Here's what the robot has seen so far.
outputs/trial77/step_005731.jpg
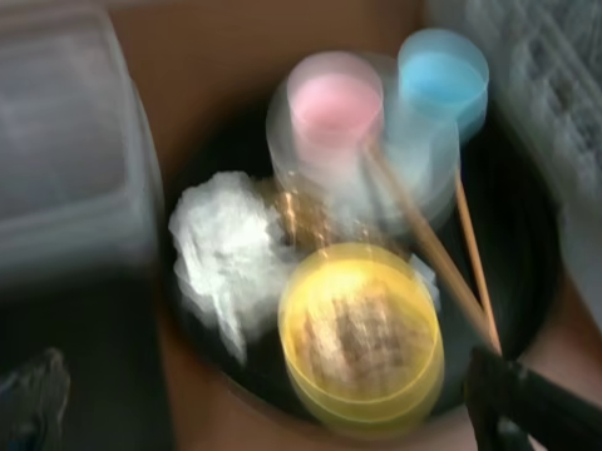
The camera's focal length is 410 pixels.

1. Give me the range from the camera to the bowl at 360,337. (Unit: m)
About 0.344 metres.
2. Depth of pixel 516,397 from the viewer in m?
It's about 0.079 metres away.
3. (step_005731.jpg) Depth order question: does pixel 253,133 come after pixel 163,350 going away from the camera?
Yes
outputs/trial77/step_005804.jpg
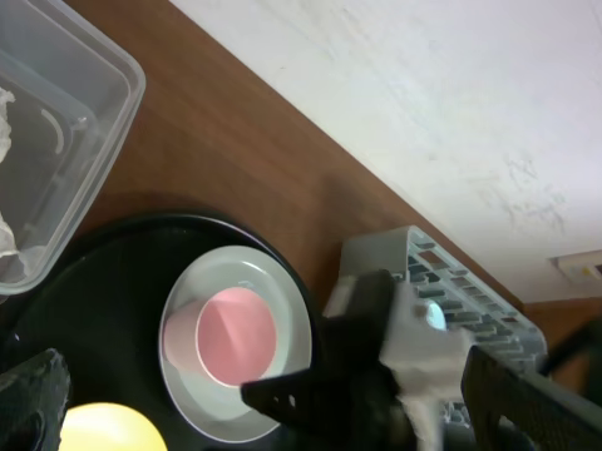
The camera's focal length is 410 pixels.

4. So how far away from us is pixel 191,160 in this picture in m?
That's 0.438 metres.
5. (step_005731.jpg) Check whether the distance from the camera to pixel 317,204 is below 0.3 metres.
No
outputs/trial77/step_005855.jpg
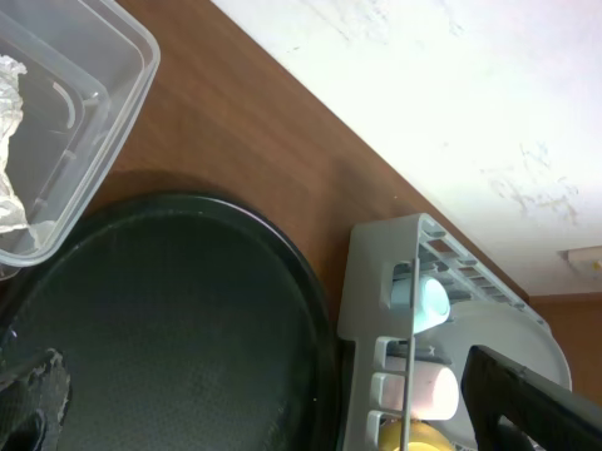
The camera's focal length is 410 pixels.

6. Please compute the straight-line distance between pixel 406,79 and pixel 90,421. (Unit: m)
Estimated: 0.520 metres.
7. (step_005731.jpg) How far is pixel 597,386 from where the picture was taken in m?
Pixel 597,386 sits about 0.363 metres away.
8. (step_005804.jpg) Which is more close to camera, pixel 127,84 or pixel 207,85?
Going with pixel 127,84.
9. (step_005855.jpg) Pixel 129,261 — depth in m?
Roughly 0.345 metres from the viewpoint.
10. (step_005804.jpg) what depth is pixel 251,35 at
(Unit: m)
Maybe 0.502 metres.
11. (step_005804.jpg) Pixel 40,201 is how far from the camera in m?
I'd estimate 0.311 metres.
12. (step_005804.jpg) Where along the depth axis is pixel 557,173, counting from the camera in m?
It's 0.649 metres away.
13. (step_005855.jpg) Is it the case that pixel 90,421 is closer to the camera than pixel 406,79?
Yes
